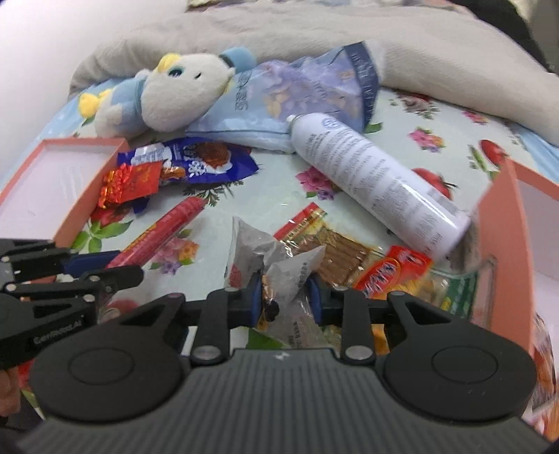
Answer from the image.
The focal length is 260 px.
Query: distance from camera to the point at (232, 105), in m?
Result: 0.302 metres.
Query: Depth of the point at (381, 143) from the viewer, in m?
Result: 0.320 metres.
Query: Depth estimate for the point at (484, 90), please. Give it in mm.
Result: 335 millimetres.
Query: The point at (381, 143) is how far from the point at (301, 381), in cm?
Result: 32.9 centimetres.
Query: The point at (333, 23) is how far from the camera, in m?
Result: 0.446 metres.
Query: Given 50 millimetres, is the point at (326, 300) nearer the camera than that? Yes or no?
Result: No.
